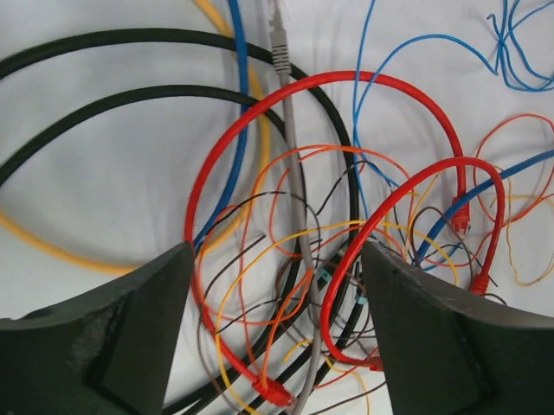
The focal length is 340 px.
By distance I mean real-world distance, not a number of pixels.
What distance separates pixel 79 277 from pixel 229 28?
0.17 m

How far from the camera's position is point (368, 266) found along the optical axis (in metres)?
0.14

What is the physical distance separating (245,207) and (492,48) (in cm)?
22.7

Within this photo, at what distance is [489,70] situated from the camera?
0.861 ft

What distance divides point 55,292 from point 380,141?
23.4 centimetres

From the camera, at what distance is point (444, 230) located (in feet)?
0.92

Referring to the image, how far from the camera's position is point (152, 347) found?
101 millimetres

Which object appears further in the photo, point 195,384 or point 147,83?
point 195,384

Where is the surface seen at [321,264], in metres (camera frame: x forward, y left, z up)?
(0.250, -0.031, -0.041)

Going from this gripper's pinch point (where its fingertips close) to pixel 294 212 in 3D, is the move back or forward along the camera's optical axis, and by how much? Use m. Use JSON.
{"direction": "forward", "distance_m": 0.079}

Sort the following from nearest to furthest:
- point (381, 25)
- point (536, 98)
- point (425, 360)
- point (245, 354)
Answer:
point (425, 360), point (381, 25), point (245, 354), point (536, 98)

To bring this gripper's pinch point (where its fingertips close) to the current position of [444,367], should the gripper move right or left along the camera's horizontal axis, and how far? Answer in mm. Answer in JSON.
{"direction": "right", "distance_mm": 38}

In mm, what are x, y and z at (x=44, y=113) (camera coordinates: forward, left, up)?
(177, 125, 51)

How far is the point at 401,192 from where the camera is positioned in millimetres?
201

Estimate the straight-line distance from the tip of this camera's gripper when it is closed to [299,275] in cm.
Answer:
10.2

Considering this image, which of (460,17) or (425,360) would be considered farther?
(460,17)

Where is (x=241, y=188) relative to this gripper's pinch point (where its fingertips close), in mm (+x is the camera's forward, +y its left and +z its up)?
(70, 23, 31)

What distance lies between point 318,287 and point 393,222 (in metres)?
0.08

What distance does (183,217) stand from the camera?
0.21 meters

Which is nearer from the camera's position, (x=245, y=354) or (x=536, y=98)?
(x=245, y=354)

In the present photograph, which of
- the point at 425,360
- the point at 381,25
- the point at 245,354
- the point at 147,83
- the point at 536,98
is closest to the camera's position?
the point at 425,360

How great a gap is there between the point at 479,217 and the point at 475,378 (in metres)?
0.27

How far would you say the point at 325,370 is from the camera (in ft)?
0.87

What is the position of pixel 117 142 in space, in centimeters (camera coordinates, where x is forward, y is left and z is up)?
(19.2, 9.3, 3.9)

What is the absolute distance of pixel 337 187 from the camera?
0.24m

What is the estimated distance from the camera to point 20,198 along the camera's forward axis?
183 millimetres

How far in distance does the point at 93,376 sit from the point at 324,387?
0.25 m
